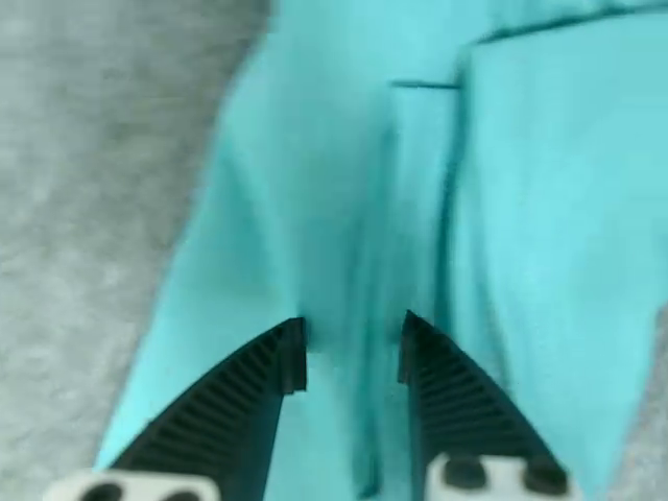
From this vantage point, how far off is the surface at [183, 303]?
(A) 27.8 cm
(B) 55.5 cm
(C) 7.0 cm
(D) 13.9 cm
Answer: (D) 13.9 cm
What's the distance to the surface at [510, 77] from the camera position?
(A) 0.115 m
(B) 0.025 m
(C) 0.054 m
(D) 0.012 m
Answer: (A) 0.115 m
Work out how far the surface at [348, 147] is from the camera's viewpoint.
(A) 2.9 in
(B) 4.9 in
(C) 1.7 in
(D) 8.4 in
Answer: (B) 4.9 in
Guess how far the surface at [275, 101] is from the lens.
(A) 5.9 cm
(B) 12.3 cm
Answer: (B) 12.3 cm
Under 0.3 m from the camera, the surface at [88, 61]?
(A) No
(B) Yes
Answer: (B) Yes
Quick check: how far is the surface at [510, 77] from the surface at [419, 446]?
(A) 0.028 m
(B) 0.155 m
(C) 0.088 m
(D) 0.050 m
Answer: (C) 0.088 m
